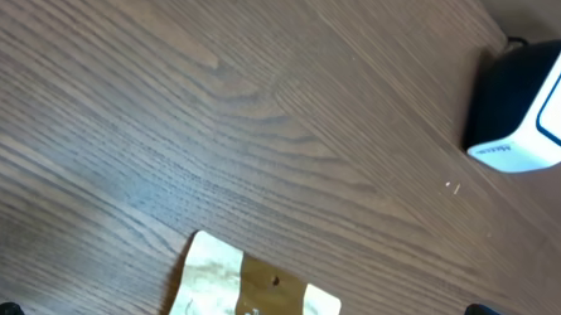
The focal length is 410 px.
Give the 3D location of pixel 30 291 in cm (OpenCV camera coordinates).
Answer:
(-14.7, 7.9, 22.2)

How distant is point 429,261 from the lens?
0.423 meters

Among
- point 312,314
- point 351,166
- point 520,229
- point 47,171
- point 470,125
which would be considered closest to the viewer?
point 47,171

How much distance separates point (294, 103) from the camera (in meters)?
0.335

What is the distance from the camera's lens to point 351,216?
14.39 inches

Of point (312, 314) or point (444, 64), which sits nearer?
point (312, 314)

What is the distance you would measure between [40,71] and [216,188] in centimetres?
13.5

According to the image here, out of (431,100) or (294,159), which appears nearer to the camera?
(294,159)

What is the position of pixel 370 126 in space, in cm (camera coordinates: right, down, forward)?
(7.9, -2.7, 38.1)

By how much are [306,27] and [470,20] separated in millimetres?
225

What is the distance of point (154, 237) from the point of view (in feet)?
0.870

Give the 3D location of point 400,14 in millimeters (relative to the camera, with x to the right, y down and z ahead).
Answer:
(112, -135, 408)

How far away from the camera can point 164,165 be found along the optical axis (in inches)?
10.69

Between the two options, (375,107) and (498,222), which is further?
(498,222)

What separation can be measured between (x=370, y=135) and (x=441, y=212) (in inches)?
4.95

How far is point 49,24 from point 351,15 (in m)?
0.245

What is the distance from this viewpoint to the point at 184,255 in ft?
0.908

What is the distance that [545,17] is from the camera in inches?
18.48

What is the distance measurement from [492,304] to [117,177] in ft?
1.454

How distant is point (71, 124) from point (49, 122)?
0.47 inches

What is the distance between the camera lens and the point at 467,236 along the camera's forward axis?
45.8cm

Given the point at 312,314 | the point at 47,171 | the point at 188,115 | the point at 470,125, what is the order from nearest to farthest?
1. the point at 47,171
2. the point at 188,115
3. the point at 312,314
4. the point at 470,125

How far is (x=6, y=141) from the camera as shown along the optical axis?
0.219 meters
